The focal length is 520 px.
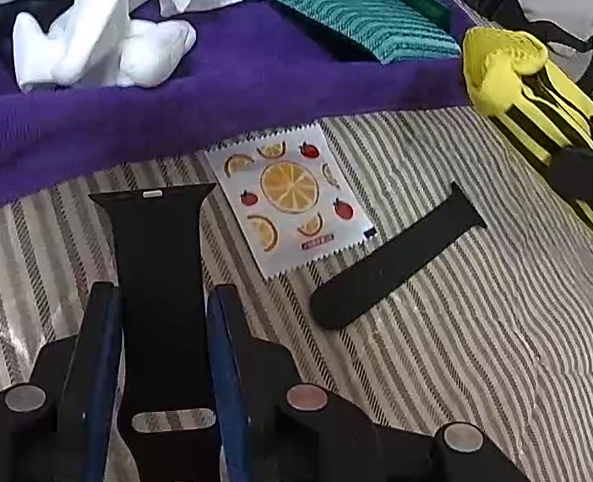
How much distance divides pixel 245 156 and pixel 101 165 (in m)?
0.07

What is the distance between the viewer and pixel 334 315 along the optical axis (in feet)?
0.71

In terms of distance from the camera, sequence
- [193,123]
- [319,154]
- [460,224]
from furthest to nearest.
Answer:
1. [460,224]
2. [319,154]
3. [193,123]

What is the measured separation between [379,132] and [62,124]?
0.18m

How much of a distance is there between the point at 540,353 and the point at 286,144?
0.603 ft

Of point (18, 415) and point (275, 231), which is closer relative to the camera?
point (18, 415)

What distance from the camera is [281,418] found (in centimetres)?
8.1

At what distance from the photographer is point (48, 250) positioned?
0.17m

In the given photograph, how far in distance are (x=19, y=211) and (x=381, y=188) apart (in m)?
0.17

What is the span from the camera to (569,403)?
0.856ft

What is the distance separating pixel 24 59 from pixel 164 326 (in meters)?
0.12

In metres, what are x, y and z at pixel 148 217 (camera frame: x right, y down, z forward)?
(-0.038, -0.006, 0.130)

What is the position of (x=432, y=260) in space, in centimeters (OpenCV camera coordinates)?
(7.0, 1.1, 25.9)

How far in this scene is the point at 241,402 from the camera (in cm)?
8.5

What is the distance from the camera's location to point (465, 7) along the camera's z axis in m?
0.45

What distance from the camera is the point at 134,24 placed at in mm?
180

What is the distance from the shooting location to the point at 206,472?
113 millimetres

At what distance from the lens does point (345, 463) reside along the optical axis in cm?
7.1

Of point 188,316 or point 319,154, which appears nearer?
point 188,316

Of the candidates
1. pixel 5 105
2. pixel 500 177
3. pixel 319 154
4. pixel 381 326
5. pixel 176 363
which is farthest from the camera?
pixel 500 177

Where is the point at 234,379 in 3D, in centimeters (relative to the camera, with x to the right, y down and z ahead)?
(-1.0, 2.5, 9.2)

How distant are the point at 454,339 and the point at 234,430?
0.18 meters

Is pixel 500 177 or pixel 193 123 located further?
pixel 500 177
